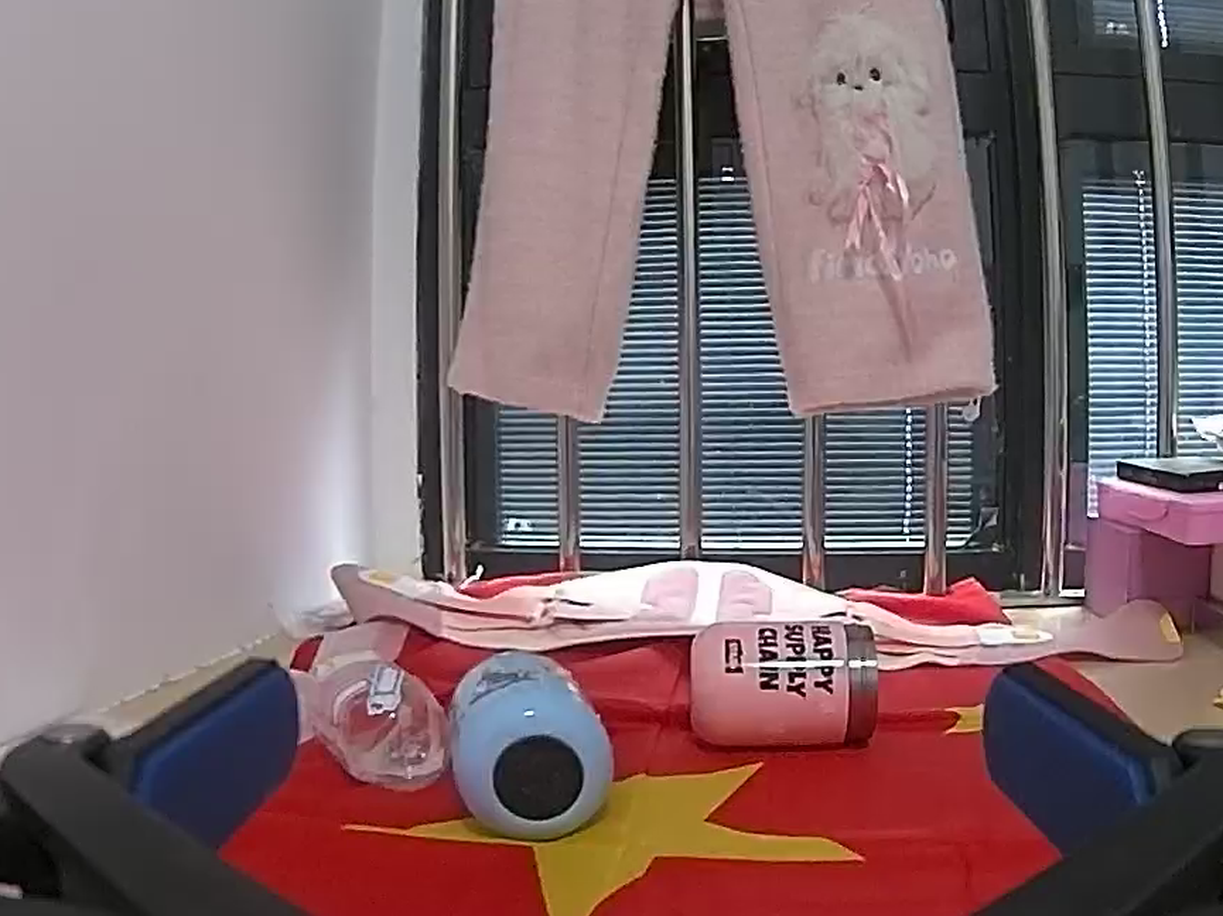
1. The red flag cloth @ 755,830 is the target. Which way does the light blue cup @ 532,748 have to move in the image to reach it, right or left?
Right
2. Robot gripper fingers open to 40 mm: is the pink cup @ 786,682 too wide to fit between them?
Yep
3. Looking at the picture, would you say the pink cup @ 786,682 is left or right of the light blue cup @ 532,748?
Right
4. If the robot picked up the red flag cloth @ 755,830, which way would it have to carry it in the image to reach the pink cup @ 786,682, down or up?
Up
